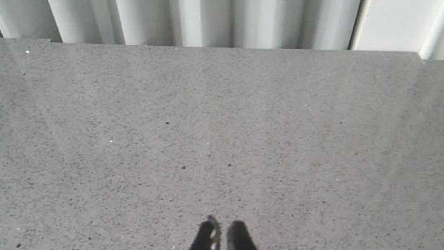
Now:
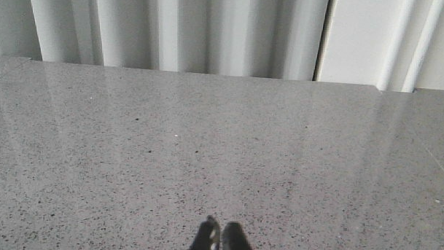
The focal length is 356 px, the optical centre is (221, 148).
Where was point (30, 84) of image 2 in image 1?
[56, 80]
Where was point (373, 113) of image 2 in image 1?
[414, 95]
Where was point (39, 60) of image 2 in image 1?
[59, 41]
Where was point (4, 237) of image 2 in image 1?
out of view
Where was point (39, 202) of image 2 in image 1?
[90, 237]
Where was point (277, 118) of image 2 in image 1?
[310, 110]
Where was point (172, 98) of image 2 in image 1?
[200, 88]
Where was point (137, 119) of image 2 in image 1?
[167, 122]
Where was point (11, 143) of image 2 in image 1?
[53, 164]
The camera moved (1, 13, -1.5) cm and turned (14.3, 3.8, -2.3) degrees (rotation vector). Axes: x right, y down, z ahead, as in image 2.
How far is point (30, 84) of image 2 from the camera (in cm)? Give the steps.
Same point in image 1: (56, 80)
Lens distortion: small
Without the rotation = (56, 80) rotated by (-14.3, -3.8, 2.3) degrees = (31, 162)
Shift in y = 162 - 84 = 78 px
Pixels from centre = 162 - 148 = 14 px
Depth = (focal length × move down - pixels from centre × move ahead) / shift = (356 × 13 - 14 × (-1.5)) / 78 = (4628 - (-21)) / 78 = 4649 / 78 = 59.6 cm
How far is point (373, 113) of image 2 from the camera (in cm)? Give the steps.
Same point in image 1: (414, 95)
Lens distortion: small
Without the rotation = (414, 95) rotated by (-14.3, -3.8, 2.3) degrees = (384, 192)
Shift in y = 192 - 113 = 79 px
Pixels from centre = 192 - 148 = 44 px
Depth = (focal length × move down - pixels from centre × move ahead) / shift = (356 × 13 - 44 × (-1.5)) / 79 = (4628 - (-66)) / 79 = 4694 / 79 = 59.4 cm
